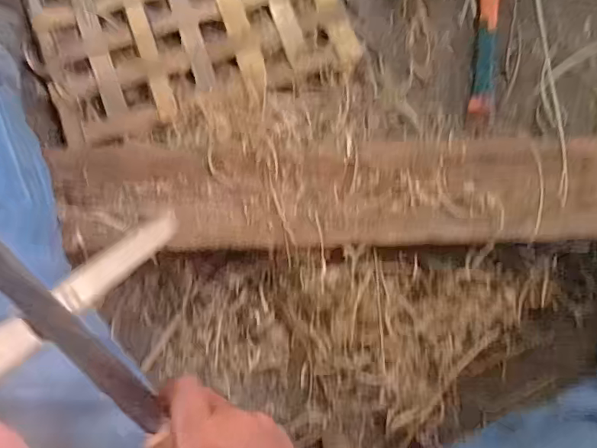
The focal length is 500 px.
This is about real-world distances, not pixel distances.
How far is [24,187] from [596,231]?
0.565m

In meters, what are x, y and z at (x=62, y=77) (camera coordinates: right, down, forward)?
(-0.269, -0.167, 0.560)

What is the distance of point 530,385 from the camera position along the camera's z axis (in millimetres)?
541

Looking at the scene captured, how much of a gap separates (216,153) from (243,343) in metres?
0.204

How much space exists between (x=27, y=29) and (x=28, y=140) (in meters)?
0.187

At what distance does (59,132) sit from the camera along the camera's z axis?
21.79 inches

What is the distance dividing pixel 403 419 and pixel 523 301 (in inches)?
7.19

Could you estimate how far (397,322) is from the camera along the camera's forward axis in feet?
1.792

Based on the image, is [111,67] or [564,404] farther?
[111,67]

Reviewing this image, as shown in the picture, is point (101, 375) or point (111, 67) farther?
point (111, 67)

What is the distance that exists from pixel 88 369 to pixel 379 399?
350 mm

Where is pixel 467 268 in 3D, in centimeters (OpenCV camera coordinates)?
(18.3, 4.8, 54.4)

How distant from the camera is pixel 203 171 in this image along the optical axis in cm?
52.1

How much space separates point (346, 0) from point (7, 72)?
383 mm

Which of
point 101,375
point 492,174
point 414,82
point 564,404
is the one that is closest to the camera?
point 101,375

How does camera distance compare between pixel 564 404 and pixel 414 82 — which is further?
pixel 414 82

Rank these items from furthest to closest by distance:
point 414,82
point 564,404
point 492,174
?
point 414,82, point 492,174, point 564,404

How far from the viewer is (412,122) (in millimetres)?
579

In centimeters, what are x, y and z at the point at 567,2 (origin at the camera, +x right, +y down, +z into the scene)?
(33.3, -27.4, 61.3)

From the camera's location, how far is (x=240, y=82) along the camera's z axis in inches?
21.97

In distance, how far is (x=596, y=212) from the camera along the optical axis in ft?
1.728

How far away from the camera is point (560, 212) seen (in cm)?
52.7

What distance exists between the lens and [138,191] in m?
0.514
